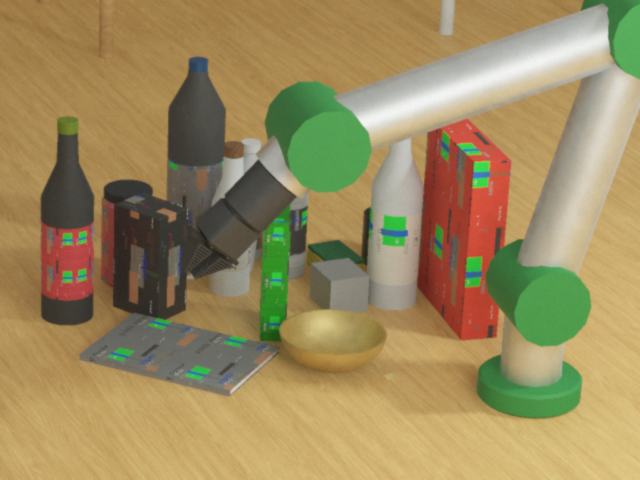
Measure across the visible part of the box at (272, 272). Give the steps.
Actual size ~ 3.8 cm
Endpoints: (261, 272), (288, 273)
Size in pixels = sqrt((288 - 261)**2 + (273 - 272)**2) = 27 px
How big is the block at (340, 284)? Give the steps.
Actual size ~ 9.0 cm
Endpoints: (310, 283), (368, 286)
Size in pixels = sqrt((368 - 310)**2 + (286 - 283)**2) = 58 px
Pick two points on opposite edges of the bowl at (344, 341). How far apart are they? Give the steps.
Actual size ~ 15.2 cm
Endpoints: (282, 341), (385, 341)
Size in pixels = 385 - 282 = 103 px
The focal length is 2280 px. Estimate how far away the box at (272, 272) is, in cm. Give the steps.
Depth = focal length * actual size / size in pixels = 2280 * 3.8 / 27 = 320.9 cm
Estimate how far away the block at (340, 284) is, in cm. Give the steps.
Depth = focal length * actual size / size in pixels = 2280 * 9.0 / 58 = 353.8 cm
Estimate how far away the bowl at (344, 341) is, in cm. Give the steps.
Depth = focal length * actual size / size in pixels = 2280 * 15.2 / 103 = 336.5 cm
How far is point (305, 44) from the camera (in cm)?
456.9
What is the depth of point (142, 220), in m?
3.267
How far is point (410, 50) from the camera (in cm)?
456.4
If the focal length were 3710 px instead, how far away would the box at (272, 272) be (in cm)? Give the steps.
Depth = focal length * actual size / size in pixels = 3710 * 3.8 / 27 = 522.1 cm
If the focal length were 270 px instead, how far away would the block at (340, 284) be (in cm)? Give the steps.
Depth = focal length * actual size / size in pixels = 270 * 9.0 / 58 = 41.9 cm
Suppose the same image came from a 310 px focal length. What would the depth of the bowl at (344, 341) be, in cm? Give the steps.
Depth = focal length * actual size / size in pixels = 310 * 15.2 / 103 = 45.7 cm
